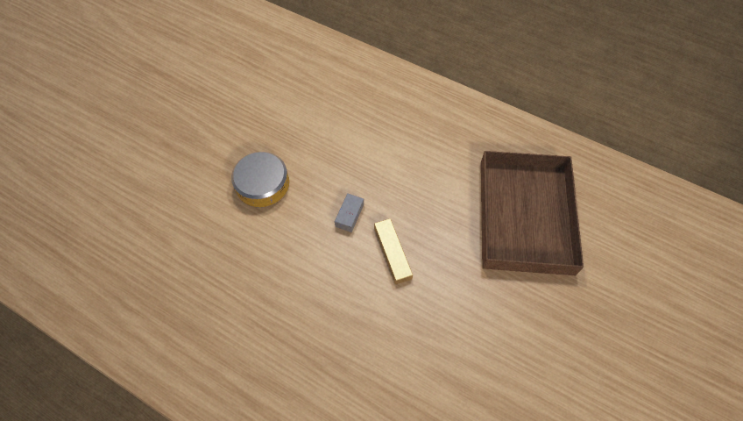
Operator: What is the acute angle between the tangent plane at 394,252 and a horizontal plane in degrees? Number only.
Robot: 0
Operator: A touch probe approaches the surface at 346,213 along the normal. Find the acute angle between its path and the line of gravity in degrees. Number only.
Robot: 0
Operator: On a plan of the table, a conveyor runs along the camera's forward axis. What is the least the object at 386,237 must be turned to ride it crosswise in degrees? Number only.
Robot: 71
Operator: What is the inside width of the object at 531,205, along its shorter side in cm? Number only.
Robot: 13.0
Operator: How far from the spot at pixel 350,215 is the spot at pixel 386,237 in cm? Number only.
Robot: 6.5
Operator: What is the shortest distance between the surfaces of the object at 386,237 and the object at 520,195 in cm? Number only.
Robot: 10.3
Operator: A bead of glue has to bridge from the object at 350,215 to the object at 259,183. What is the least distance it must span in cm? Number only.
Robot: 9.3
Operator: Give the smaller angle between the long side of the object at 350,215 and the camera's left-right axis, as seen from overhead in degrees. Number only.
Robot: 69
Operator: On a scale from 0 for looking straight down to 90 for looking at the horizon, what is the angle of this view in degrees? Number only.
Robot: 28
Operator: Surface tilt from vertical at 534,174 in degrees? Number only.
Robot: 90
